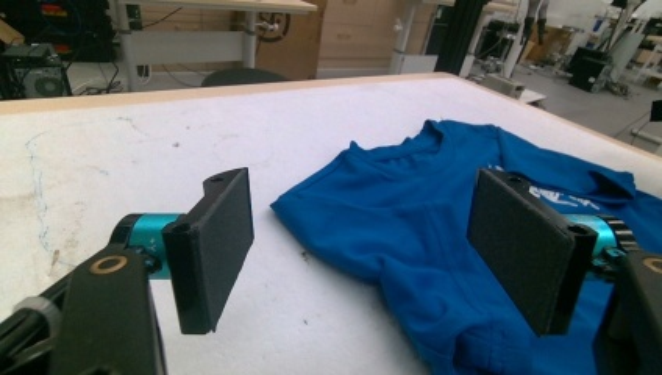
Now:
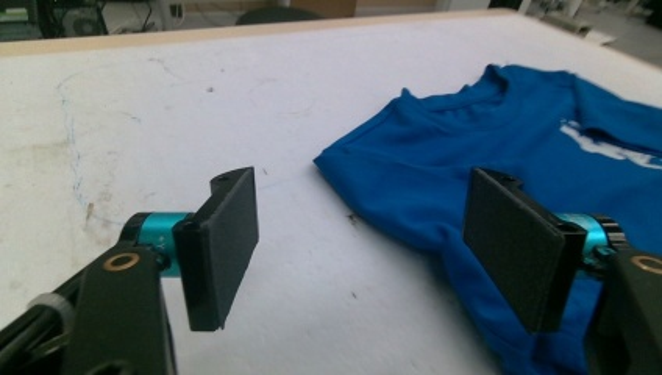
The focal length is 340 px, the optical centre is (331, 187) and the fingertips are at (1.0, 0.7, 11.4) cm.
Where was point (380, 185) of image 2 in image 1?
[329, 225]
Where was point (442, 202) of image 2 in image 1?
[383, 237]
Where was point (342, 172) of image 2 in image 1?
[296, 215]
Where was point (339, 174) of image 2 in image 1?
[293, 216]
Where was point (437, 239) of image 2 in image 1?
[377, 268]
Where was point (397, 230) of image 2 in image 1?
[343, 262]
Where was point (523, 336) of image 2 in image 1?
[448, 342]
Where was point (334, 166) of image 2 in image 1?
[289, 209]
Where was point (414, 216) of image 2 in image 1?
[358, 249]
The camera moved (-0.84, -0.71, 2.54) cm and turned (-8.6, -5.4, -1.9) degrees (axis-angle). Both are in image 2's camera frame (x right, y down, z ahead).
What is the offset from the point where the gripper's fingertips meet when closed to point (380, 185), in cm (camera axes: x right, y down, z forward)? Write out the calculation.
Same point in image 1: (329, 225)
Lens distortion: small
With the camera's turn undone = (329, 225) rotated by (8.6, 5.4, 1.9) degrees = (361, 174)
Parallax in x = 361 - 380 = -19 px
Pixels from centre = 361 - 331 = 30 px
Depth = (focal length · move right - pixels from centre · move ahead) / parallax = (340 · (-0.84) - 30 · 2.54) / (-19) = (-285.6 - 76.2) / (-19) = -361.8 / (-19) = 19.0 cm
Right of the camera = (x - centre x) · depth / focal length = (380 - 331) · 19.0 / 340 = 2.7 cm
Down from the camera = (y - centre y) · depth / focal length = (185 - 187) · 19.0 / 340 = -0.1 cm
From the fingertips = (right, down, depth) - fingertips = (2.7, -0.1, 19.0) - (1.0, 0.7, 11.4) = (1.7, -0.8, 7.6) cm
Between the fingers? no
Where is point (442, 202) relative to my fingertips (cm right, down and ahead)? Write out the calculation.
Same point in image 1: (383, 237)
Lens distortion: small
With the camera's turn undone = (383, 237) rotated by (8.6, 5.4, 1.9) degrees = (415, 188)
Parallax in x = 415 - 442 = -27 px
Pixels from centre = 415 - 331 = 84 px
Depth = (focal length · move right - pixels from centre · move ahead) / parallax = (340 · (-0.84) - 84 · 2.54) / (-27) = (-285.6 - 213.36) / (-27) = -498.96 / (-27) = 18.5 cm
Right of the camera = (x - centre x) · depth / focal length = (442 - 331) · 18.5 / 340 = 6.0 cm
Down from the camera = (y - centre y) · depth / focal length = (202 - 187) · 18.5 / 340 = 0.8 cm
From the fingertips = (right, down, depth) - fingertips = (6.0, 0.8, 18.5) - (1.0, 0.7, 11.4) = (5.0, 0.1, 7.1) cm
Between the fingers? no
